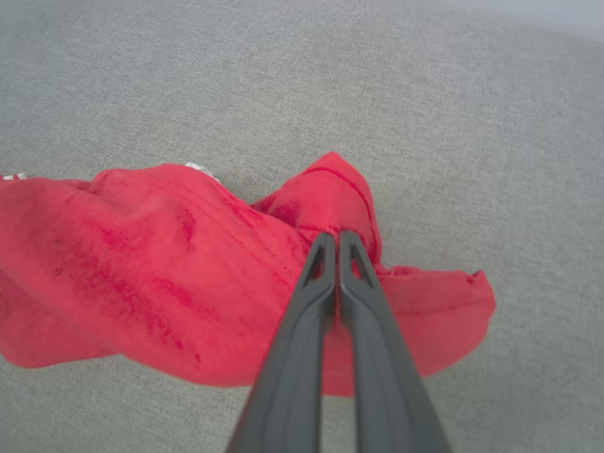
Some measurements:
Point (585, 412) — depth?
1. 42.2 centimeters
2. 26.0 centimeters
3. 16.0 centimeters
3

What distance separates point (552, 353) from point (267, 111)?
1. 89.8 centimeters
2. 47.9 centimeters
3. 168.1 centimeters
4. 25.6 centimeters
4

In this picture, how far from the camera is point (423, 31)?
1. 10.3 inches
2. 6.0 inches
1

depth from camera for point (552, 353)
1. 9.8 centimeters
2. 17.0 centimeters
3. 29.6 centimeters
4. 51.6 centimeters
2

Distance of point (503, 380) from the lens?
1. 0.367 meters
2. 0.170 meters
2

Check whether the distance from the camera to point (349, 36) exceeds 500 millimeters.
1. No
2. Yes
1

